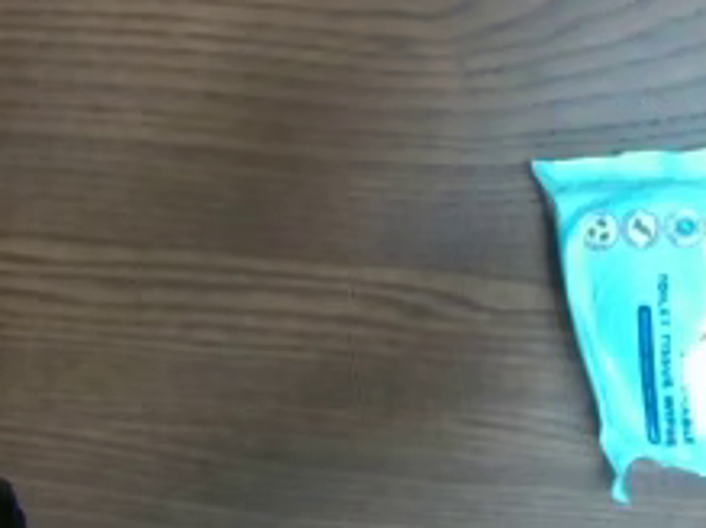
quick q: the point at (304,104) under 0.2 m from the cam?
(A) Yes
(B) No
(B) No
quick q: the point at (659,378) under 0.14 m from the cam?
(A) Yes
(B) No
(B) No
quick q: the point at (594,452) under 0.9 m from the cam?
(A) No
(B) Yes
(B) Yes
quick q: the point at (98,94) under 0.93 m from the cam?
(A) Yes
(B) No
(A) Yes
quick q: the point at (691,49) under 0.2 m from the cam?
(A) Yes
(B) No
(B) No
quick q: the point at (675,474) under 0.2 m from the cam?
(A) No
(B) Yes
(A) No
